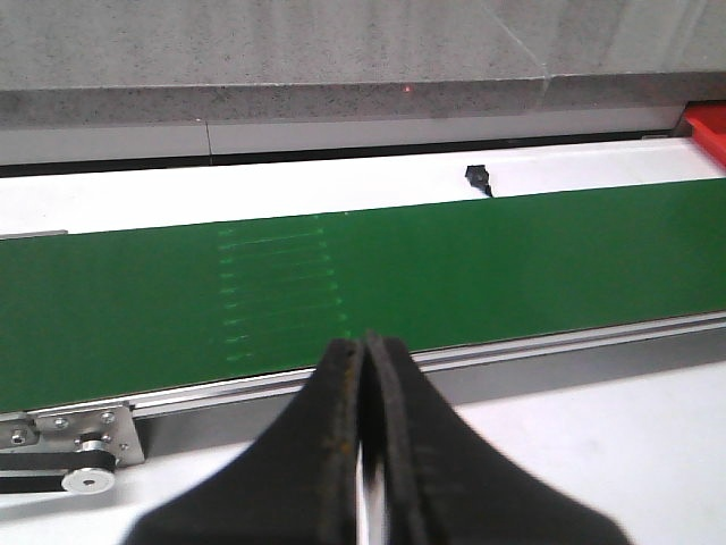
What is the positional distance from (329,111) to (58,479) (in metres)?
0.412

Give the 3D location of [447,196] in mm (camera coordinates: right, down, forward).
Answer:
(91, -55, 605)

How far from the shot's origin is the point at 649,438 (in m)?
0.402

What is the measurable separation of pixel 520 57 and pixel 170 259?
46.7 cm

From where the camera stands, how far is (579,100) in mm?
651

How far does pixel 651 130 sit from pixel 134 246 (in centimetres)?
63.7

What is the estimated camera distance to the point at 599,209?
483 millimetres

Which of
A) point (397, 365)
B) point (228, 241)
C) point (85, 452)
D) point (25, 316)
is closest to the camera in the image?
point (397, 365)

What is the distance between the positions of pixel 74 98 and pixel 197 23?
194 millimetres

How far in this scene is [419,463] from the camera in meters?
0.071

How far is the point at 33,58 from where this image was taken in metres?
0.558

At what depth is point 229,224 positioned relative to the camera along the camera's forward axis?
0.438 meters

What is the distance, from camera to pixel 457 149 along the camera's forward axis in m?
0.672

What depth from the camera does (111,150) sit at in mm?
586

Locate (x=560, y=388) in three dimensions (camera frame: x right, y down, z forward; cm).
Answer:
(15.1, 10.8, 42.9)

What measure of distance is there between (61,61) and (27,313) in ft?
1.022

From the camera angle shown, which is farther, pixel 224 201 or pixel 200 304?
pixel 224 201

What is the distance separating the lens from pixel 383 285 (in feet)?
1.318

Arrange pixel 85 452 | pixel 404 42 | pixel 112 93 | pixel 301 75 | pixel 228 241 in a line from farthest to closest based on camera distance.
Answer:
pixel 404 42
pixel 301 75
pixel 112 93
pixel 228 241
pixel 85 452

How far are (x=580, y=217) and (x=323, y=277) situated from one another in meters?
0.229

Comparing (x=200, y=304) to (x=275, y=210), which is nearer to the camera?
(x=200, y=304)

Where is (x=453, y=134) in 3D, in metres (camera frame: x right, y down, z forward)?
(0.105, -0.133, 0.658)
